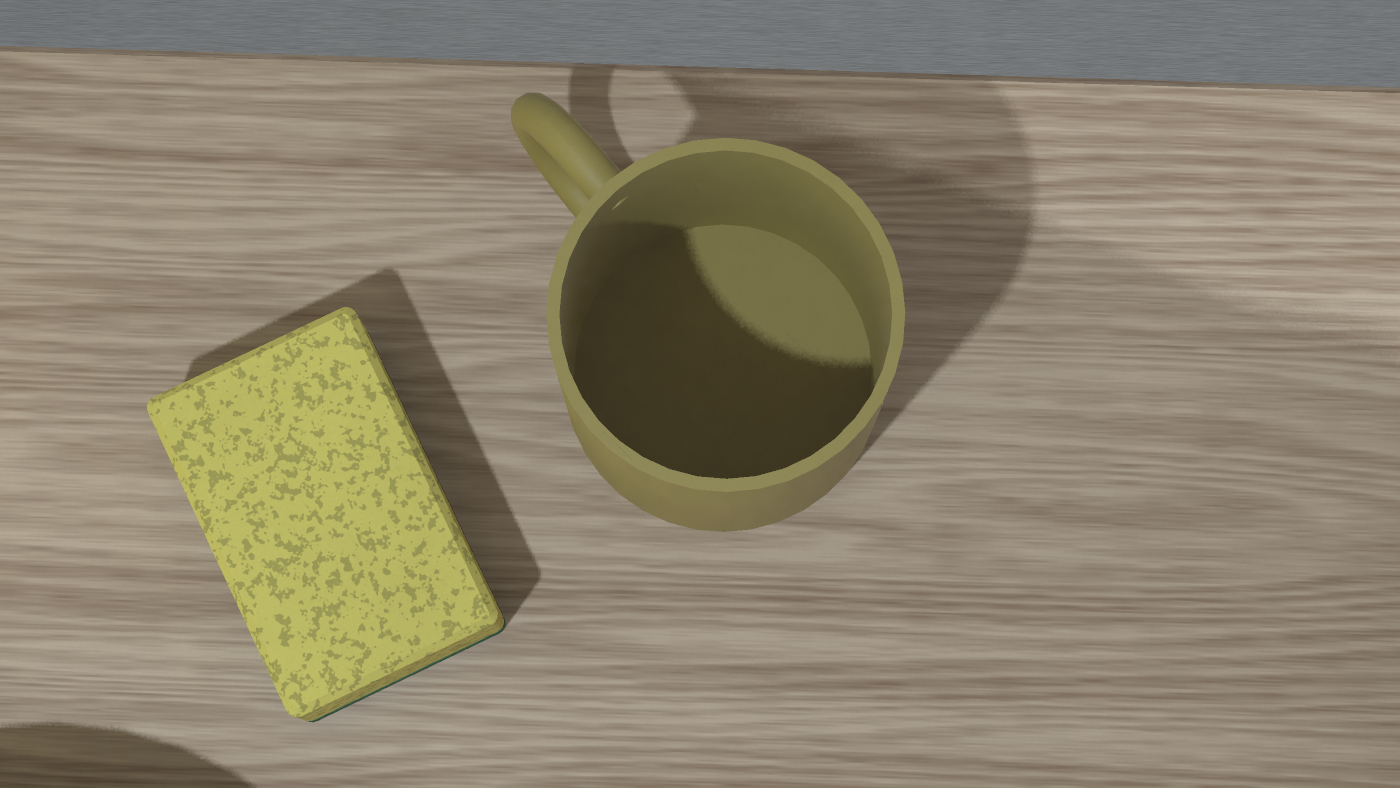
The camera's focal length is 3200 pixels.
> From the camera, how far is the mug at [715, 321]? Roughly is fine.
82 centimetres
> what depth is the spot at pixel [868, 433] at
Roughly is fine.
78 centimetres
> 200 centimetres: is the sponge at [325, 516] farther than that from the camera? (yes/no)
No
